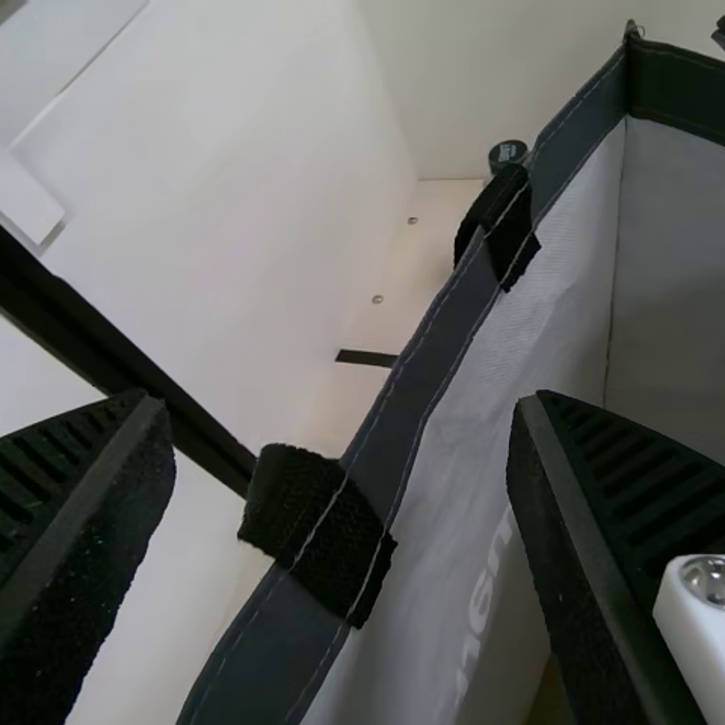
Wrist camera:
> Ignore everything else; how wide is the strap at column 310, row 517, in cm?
About 2.7 centimetres, judging by the image.
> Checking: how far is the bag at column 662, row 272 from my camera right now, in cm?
Estimated at 27.4 centimetres.
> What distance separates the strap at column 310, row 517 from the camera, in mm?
I'd say 137 millimetres.
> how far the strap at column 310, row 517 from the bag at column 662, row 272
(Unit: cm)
approx 21.5 centimetres
